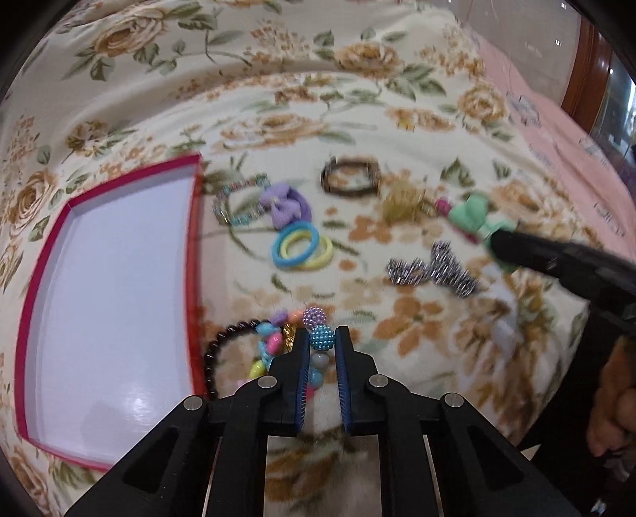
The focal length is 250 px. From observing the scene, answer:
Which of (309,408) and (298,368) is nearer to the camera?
(298,368)

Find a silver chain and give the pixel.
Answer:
[433,269]

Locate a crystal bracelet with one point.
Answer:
[235, 203]

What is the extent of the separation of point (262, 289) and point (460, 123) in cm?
53.4

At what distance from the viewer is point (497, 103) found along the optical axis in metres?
0.395

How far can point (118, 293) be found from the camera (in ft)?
0.488

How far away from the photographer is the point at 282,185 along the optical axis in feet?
0.672

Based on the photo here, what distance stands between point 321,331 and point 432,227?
14.3 centimetres

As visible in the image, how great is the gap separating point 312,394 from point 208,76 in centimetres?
56.0

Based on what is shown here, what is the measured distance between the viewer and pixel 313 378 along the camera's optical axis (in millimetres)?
116

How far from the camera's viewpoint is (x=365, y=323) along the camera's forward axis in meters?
0.142

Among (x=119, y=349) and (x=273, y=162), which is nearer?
(x=119, y=349)

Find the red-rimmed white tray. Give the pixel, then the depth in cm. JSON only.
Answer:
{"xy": [191, 255], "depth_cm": 15.6}

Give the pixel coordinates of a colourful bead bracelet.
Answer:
(318, 338)

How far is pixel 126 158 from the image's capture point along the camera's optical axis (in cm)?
26.9

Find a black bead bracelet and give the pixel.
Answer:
(217,350)

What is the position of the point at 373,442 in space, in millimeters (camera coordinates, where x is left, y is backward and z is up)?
(-26, -98, -84)

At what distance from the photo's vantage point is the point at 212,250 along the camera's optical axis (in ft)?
0.588

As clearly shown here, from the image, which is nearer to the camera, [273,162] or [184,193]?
[184,193]

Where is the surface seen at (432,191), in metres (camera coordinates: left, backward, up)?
(-0.116, -0.230, 0.085)

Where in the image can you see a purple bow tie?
(284, 205)

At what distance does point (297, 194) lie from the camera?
207 mm

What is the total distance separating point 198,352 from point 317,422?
7.8 cm
